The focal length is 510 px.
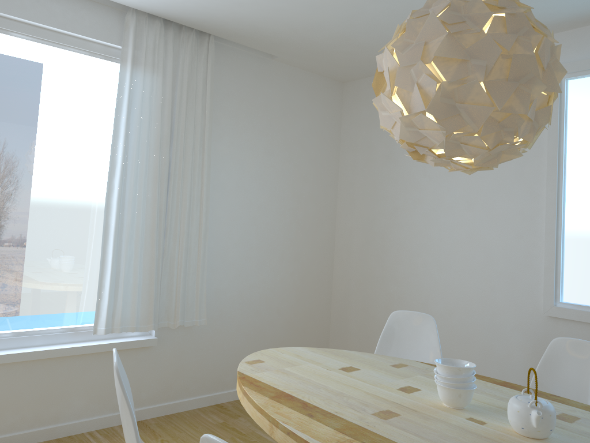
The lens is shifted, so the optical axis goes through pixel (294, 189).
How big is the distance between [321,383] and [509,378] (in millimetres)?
1859

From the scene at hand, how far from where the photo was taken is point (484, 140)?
5.34ft

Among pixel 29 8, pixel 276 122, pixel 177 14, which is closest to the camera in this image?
pixel 29 8

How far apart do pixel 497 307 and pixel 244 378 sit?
2074 mm

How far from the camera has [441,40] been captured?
1.59m

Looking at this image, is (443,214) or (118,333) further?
(443,214)

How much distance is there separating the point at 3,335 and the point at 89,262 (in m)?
0.62

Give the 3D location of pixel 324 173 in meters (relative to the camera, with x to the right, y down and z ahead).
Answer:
(0.26, -0.14, 4.56)

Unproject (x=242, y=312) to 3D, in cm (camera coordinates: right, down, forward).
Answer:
(-41, 96, 397)

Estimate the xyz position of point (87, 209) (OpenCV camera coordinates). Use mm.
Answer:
(-1340, 132, 3298)

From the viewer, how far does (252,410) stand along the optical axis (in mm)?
1846

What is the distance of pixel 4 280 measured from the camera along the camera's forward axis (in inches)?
117

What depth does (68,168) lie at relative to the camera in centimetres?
322

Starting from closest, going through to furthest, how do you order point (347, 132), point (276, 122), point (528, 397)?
point (528, 397)
point (276, 122)
point (347, 132)

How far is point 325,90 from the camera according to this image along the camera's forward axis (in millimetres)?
4587

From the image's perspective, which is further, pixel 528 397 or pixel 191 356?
pixel 191 356

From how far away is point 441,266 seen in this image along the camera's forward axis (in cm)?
379

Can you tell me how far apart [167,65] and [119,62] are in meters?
0.31

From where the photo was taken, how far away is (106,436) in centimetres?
314

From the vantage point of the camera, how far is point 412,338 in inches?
116

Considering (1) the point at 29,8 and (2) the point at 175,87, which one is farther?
(2) the point at 175,87

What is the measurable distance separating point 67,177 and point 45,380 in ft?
4.02

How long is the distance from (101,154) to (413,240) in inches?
93.6
